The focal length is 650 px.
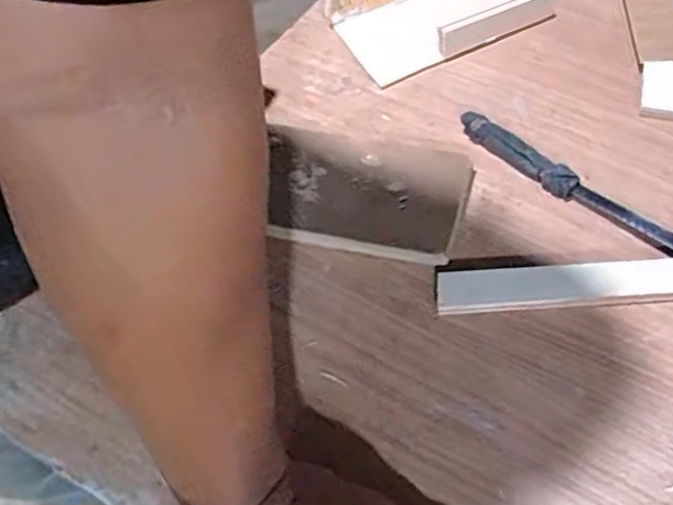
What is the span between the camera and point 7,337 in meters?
0.495

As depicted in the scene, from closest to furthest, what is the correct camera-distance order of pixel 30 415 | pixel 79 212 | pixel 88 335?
pixel 79 212 → pixel 88 335 → pixel 30 415

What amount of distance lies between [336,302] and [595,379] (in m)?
0.185

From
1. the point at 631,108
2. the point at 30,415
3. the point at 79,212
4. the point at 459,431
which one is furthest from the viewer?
the point at 631,108

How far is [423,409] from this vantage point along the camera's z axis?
0.420 meters

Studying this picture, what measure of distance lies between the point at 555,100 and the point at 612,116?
0.166 feet

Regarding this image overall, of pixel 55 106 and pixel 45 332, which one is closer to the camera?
pixel 55 106

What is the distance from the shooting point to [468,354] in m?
0.430

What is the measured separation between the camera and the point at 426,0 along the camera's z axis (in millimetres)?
600

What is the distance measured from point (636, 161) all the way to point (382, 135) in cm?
20.7

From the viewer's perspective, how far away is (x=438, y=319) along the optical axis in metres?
0.449

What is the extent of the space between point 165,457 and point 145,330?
9.3 cm

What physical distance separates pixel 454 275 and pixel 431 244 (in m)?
0.033

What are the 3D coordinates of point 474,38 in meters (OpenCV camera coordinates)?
(0.124, -0.192, 0.567)

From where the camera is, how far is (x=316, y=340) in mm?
453

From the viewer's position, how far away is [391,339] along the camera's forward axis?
0.450 m

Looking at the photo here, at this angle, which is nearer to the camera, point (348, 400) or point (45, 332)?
point (348, 400)

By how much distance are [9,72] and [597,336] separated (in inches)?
14.17

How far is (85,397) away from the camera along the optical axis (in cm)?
46.1

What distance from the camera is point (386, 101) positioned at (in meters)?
0.560

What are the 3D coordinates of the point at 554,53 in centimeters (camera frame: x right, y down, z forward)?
(20.3, -18.6, 57.7)

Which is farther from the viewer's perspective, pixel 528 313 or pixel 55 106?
pixel 528 313

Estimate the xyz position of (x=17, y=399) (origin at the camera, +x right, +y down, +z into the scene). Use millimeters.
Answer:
(-200, 94, 468)
